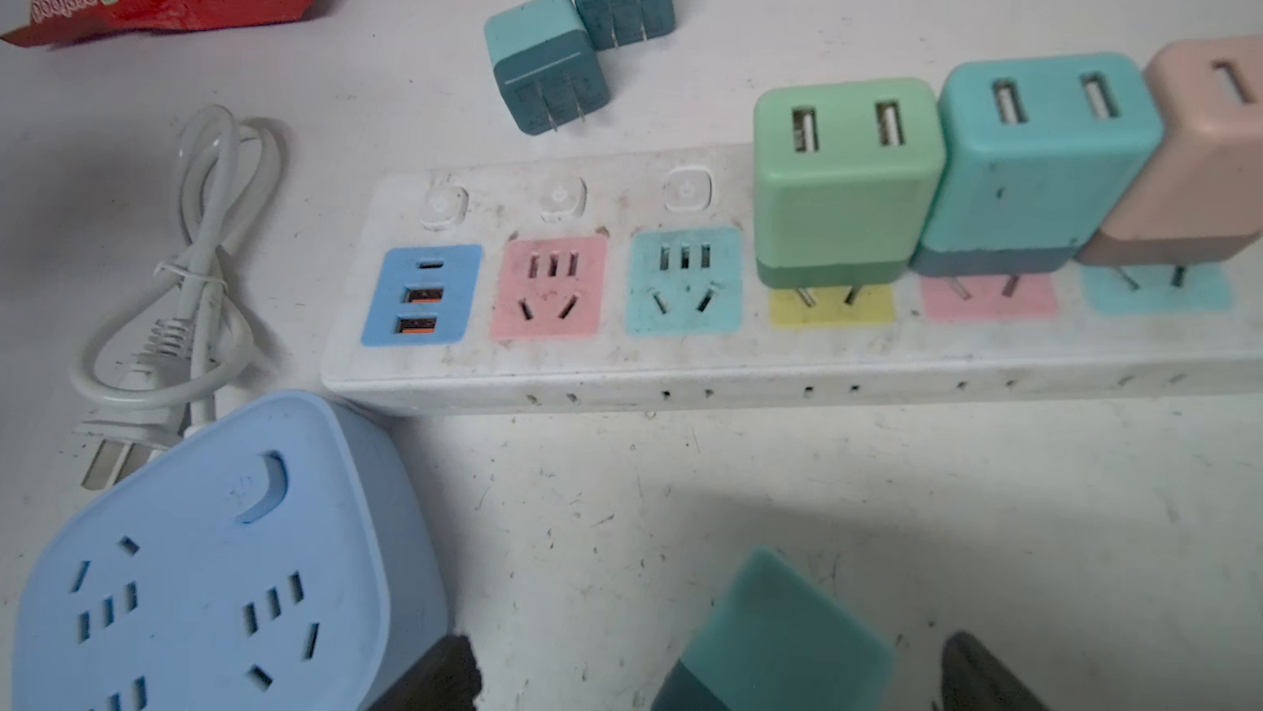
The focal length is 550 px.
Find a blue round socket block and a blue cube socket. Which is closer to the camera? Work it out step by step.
Blue round socket block: at (234, 602), depth ≈ 14.2 cm
Blue cube socket: at (539, 41), depth ≈ 22.0 cm
Compare the depths: 14.2 < 22.0
Answer: blue round socket block
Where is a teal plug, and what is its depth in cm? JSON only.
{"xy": [777, 683], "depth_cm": 12.3}
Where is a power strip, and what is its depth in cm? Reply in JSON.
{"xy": [614, 317], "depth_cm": 16.2}
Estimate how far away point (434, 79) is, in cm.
26.2
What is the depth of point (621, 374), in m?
0.156
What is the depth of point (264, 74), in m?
0.280
